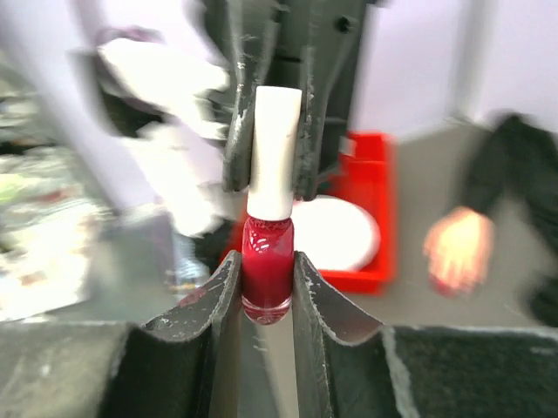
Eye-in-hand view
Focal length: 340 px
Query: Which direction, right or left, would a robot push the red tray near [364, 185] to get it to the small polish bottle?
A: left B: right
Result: A
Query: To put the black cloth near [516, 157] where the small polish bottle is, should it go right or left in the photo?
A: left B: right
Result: A
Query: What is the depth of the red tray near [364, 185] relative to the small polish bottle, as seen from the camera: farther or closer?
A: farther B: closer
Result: A
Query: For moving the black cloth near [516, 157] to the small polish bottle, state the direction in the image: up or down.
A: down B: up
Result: A
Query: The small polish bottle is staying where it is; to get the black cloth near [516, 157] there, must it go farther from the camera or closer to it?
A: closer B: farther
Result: A
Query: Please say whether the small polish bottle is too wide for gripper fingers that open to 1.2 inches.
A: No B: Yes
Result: A
